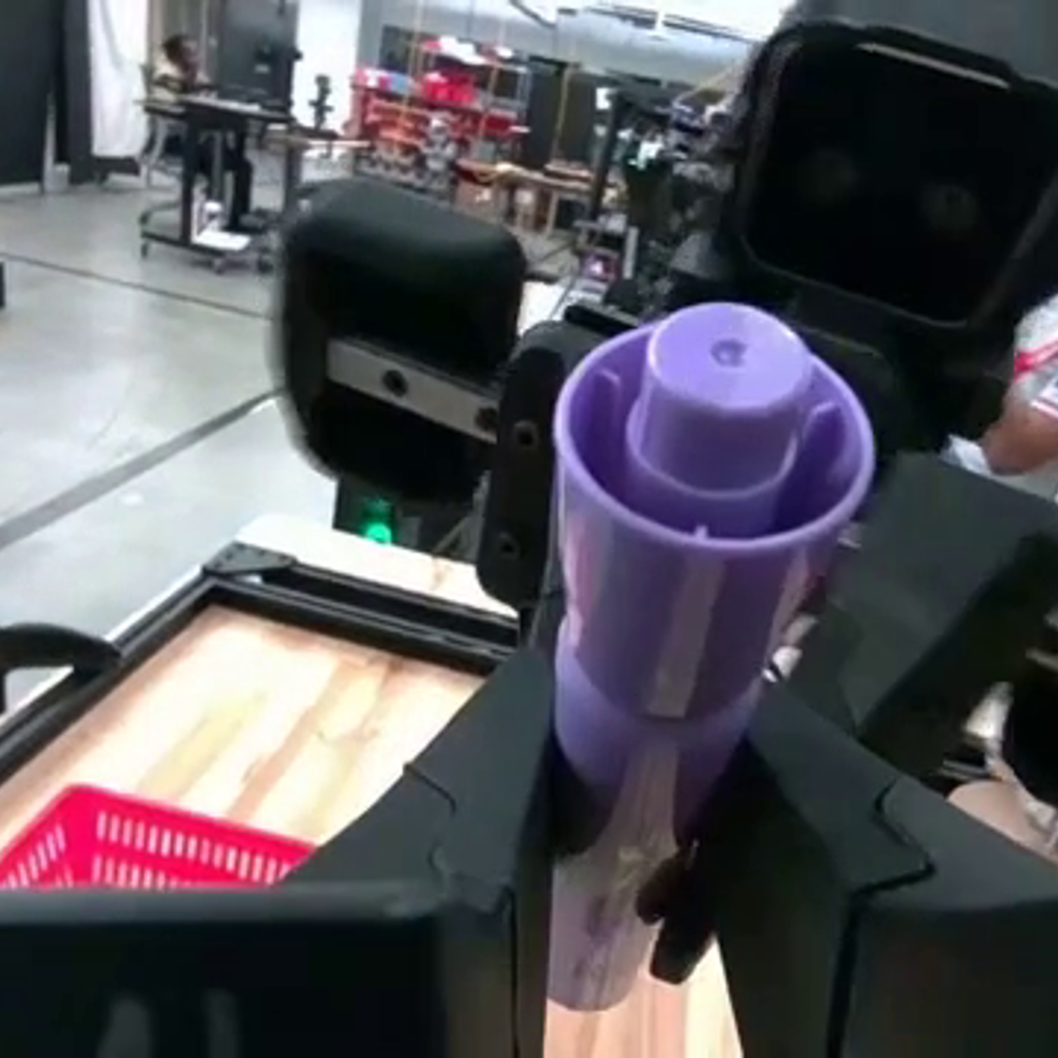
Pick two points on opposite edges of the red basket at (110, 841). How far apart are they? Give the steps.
Actual size ≈ 13.1 cm
Edge pixels: (22, 835), (299, 840)
Size in the image = √((299 − 22)² + (840 − 835)²) = 277 px
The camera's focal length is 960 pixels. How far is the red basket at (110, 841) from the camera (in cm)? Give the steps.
Distance from the camera = focal length × actual size / size in the image = 960 × 13.1 / 277 = 45.4 cm
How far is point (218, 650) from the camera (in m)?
0.73
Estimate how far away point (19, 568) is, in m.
2.40
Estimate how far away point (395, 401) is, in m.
0.18
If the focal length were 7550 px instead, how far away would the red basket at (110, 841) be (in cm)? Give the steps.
Distance from the camera = focal length × actual size / size in the image = 7550 × 13.1 / 277 = 357.1 cm
